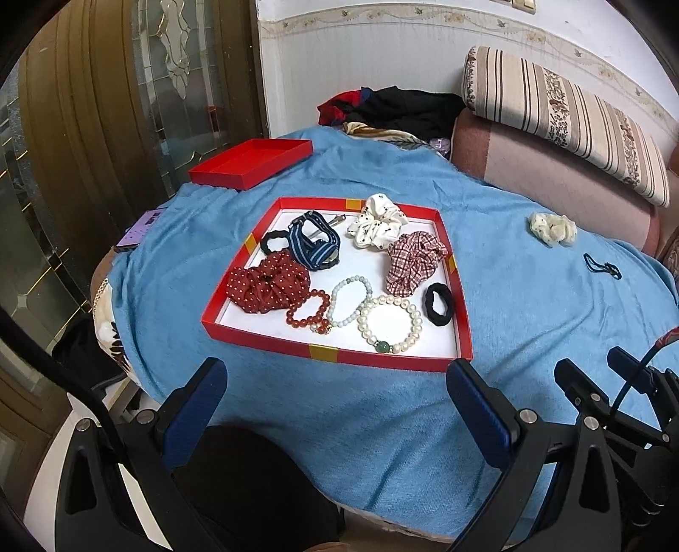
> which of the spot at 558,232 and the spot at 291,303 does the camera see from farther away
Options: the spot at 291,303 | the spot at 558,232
the spot at 558,232
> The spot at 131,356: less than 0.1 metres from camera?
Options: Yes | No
No
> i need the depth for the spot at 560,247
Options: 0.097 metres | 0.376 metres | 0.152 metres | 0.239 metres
0.376 metres
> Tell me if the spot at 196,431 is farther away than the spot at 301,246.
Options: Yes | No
No
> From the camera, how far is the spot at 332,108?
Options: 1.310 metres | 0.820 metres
0.820 metres
